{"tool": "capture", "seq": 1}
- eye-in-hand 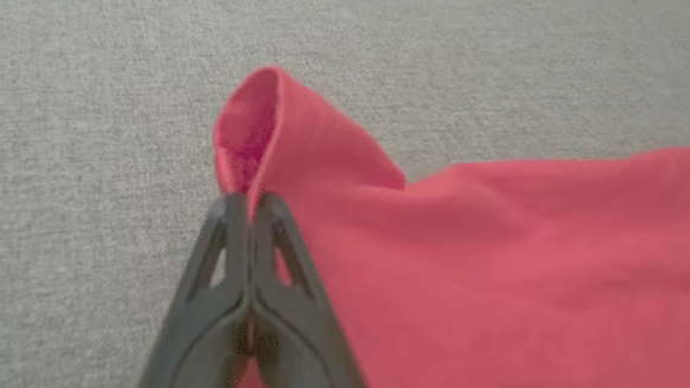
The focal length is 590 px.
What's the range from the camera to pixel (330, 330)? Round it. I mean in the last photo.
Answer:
8 cm
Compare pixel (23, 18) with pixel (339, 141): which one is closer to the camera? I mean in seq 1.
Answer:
pixel (339, 141)
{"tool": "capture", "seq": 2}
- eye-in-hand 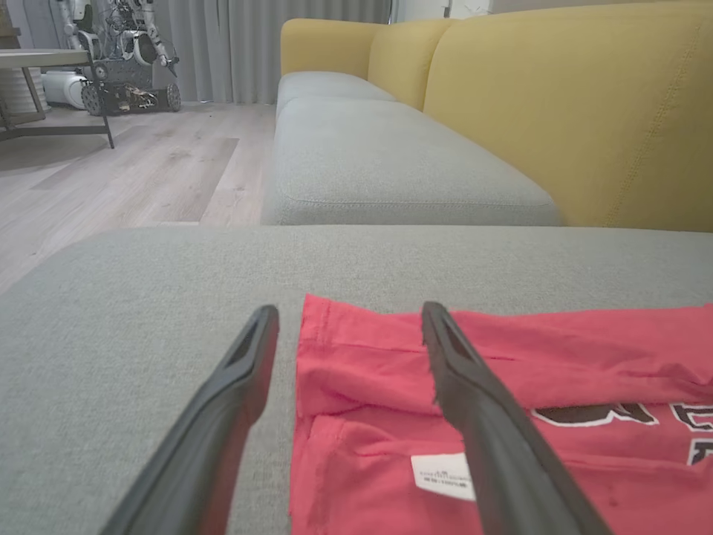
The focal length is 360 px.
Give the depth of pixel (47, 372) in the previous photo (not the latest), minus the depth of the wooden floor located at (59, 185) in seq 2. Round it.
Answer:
-134 cm
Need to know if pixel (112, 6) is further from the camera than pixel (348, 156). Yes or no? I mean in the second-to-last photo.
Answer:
yes
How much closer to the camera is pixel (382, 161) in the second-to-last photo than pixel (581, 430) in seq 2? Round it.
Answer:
4 cm
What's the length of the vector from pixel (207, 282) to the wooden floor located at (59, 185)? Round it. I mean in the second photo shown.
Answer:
162 cm
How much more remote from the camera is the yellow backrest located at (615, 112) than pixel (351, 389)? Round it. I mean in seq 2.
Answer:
44 cm
